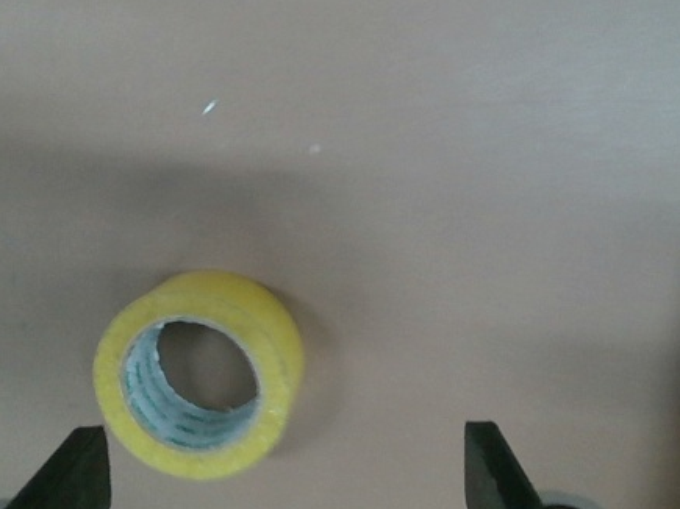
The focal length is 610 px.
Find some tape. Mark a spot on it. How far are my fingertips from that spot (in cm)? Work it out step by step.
Where the fingertips would meet: pixel (287, 434), depth ≈ 16.4 cm
Tape: pixel (186, 439), depth ≈ 32.1 cm
Ahead = object depth - fingertip depth = 32.1 - 16.4 = 15.7 cm
Right of the fingertips ≈ -6.4 cm
Down from the fingertips ≈ 6.0 cm
Distance = √(ahead² + right² + down²) = √(15.7² + (-6.4)² + 6.0²) = 18.0 cm
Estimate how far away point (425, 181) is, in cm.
32.8
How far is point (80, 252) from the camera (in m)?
0.35
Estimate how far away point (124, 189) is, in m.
0.34
